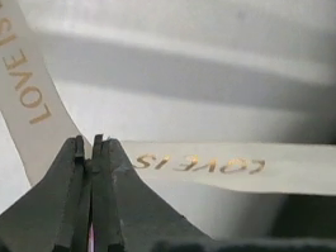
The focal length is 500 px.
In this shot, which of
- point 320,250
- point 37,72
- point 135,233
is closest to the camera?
point 320,250

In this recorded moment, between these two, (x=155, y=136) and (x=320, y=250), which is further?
(x=155, y=136)

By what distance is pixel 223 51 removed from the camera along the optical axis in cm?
27.4

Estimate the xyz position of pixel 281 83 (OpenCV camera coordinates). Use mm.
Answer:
(65, -25, 297)

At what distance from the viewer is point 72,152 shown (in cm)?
12.5

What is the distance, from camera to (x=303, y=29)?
28.6cm

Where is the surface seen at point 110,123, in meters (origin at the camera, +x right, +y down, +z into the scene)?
(-0.031, -0.001, 0.265)

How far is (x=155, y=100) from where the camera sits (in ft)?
0.888

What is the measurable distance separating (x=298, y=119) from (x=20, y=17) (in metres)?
0.180

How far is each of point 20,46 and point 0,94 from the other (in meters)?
0.025

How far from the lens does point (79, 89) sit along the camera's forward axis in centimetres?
24.9

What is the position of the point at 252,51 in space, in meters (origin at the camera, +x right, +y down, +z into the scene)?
(0.046, -0.041, 0.281)

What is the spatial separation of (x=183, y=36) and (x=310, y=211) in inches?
5.62

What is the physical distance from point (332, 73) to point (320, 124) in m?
0.033

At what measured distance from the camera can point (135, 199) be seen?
9.6 cm

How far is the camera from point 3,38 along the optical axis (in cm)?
21.9

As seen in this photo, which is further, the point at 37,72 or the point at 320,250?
the point at 37,72

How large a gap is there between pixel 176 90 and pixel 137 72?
26 mm

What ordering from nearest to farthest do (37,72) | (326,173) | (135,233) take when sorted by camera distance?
(135,233), (37,72), (326,173)

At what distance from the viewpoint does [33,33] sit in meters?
0.227

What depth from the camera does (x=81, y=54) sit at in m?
0.241

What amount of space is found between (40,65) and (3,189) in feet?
0.234
